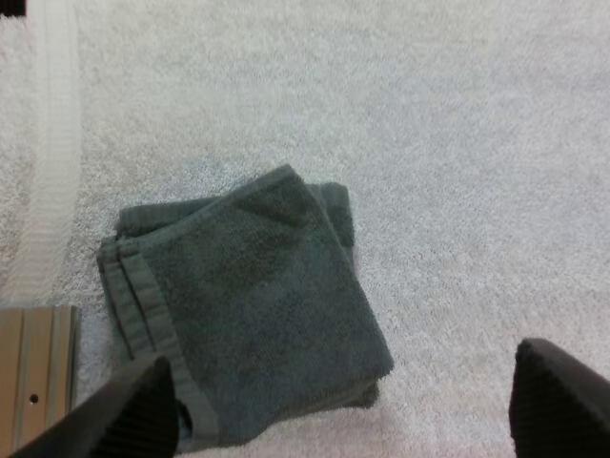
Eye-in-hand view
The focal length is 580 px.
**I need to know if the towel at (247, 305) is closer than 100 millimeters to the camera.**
no

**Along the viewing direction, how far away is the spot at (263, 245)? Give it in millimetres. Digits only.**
364

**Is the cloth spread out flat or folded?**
Folded, a bit unevenly

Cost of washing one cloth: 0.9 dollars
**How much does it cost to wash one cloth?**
Washing one cloth costs 0.9 dollars.

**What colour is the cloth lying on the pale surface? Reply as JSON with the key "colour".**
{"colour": "dark grey-green"}

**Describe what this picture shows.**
A dark folded cloth lies on a pale, textured surface, with a ridged brownish object at the left edge and blurry dark shapes at the bottom corners.

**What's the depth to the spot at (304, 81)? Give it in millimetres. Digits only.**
454

